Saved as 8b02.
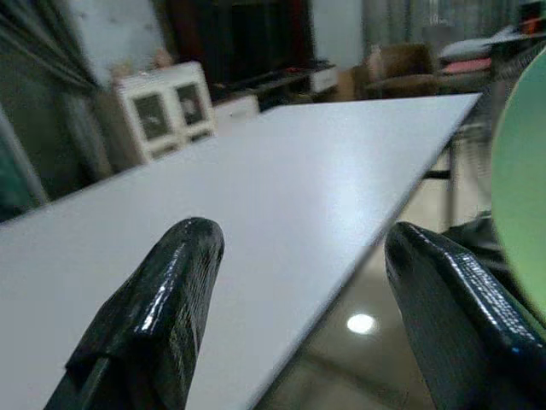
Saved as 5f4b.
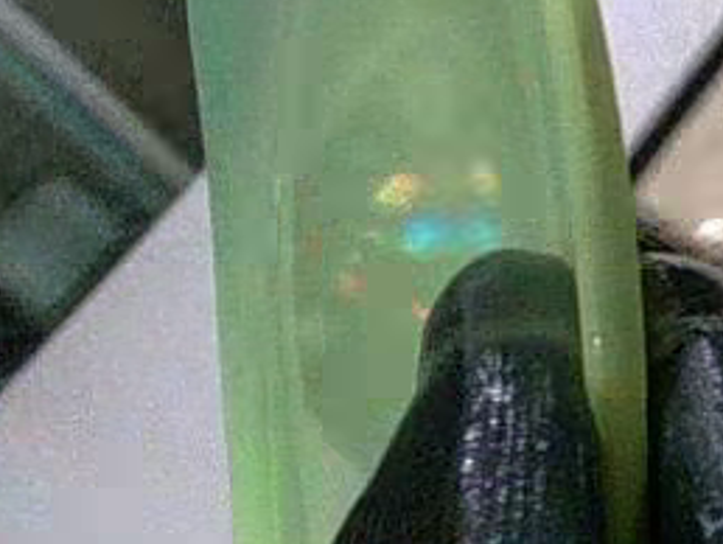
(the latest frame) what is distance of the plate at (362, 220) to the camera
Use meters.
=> approx. 0.173 metres
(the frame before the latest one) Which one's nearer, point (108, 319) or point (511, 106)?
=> point (108, 319)
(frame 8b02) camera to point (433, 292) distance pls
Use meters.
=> approx. 0.074 metres
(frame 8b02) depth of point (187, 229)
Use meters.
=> approx. 0.088 metres
